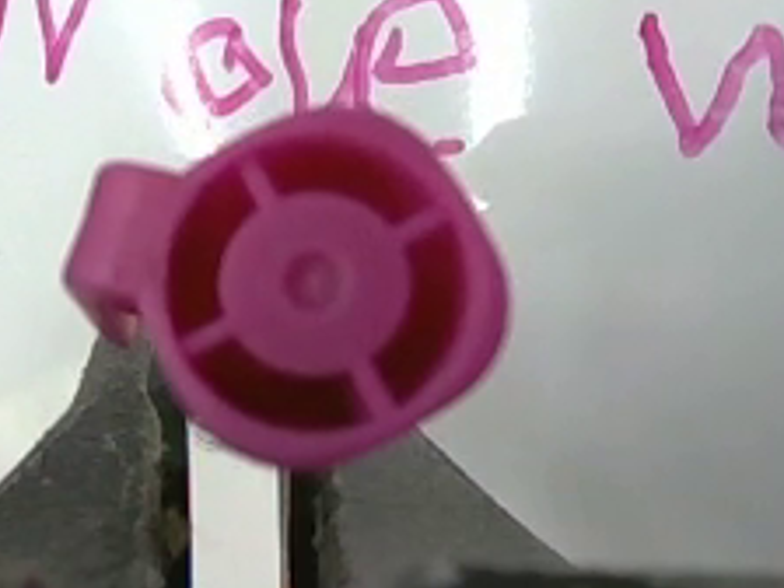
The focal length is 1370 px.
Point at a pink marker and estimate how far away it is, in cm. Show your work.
Location: (292, 292)
Opposite edges: (156, 336), (492, 238)
Span in the image = √((492 − 156)² + (336 − 238)²) = 350 px
Physical span ≈ 1.7 cm
Depth = focal length × physical span ÷ span in the image = 1370 × 1.7 ÷ 350 = 6.7 cm
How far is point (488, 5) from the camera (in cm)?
17.5
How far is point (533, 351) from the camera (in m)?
0.178
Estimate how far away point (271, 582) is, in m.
0.208
